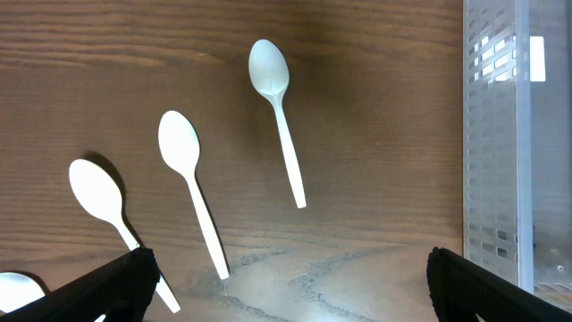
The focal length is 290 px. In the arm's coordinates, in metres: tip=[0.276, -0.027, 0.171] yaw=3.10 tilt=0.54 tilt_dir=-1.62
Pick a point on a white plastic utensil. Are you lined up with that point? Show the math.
White plastic utensil: at (266, 63)
Going straight down, the gripper lands at: (285, 213)
Error right in the image ≈ -0.020 m
Error up in the image ≈ 0.145 m
Image right, in the arm's axes = (cos(yaw), sin(yaw)) = (cos(3.10), sin(3.10)) = (-0.999, 0.042)
Image up, in the arm's axes = (-sin(yaw), cos(yaw)) = (-0.042, -0.999)
Move = error right × image right + error up × image up = -0.020 × (-0.999, 0.042) + 0.145 × (-0.042, -0.999) = (0.014, -0.146) m
Target = tip + move = (0.276, -0.027) + (0.014, -0.146) = (0.290, -0.173) m
Length of the move = √(0.014² + (-0.146)²) = 0.147 m
Lined up (within 0.02 m)? 0.147 ≥ 0.02, so no
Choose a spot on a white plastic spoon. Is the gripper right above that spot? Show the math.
White plastic spoon: at (94, 187)
Going straight down, the gripper lands at: (285, 213)
Error right in the image ≈ -0.181 m
Error up in the image ≈ 0.022 m
Image right, in the arm's axes = (cos(yaw), sin(yaw)) = (cos(3.10), sin(3.10)) = (-0.999, 0.042)
Image up, in the arm's axes = (-sin(yaw), cos(yaw)) = (-0.042, -0.999)
Move = error right × image right + error up × image up = -0.181 × (-0.999, 0.042) + 0.022 × (-0.042, -0.999) = (0.180, -0.030) m
Target = tip + move = (0.276, -0.027) + (0.180, -0.030) = (0.456, -0.057) m
Length of the move = √(0.180² + (-0.030)²) = 0.182 m
Lined up (within 0.02 m)? 0.182 ≥ 0.02, so no
